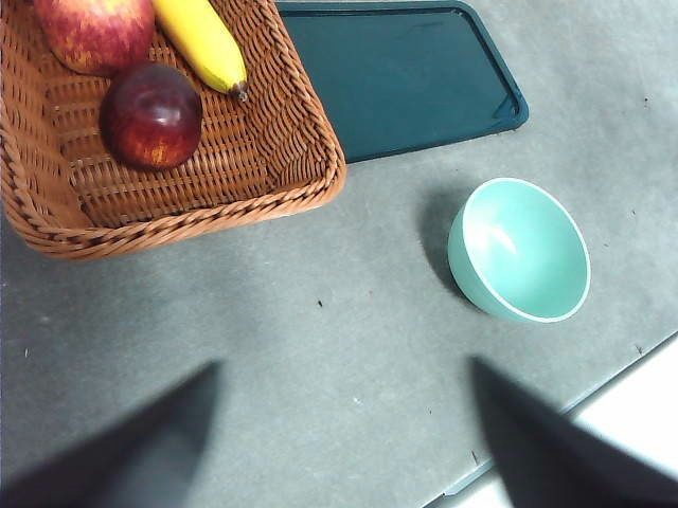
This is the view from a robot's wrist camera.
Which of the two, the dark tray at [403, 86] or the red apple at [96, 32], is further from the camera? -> dark tray
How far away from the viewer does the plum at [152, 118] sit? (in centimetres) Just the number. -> 28.1
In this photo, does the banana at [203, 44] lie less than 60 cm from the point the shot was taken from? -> Yes.
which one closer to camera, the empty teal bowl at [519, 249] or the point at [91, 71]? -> point at [91, 71]
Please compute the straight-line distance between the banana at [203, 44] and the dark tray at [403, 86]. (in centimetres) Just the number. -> 20.1
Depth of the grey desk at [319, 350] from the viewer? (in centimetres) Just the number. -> 33.8
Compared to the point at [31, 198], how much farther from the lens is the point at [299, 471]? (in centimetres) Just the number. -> 6.0
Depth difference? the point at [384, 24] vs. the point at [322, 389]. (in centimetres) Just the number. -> 15.5
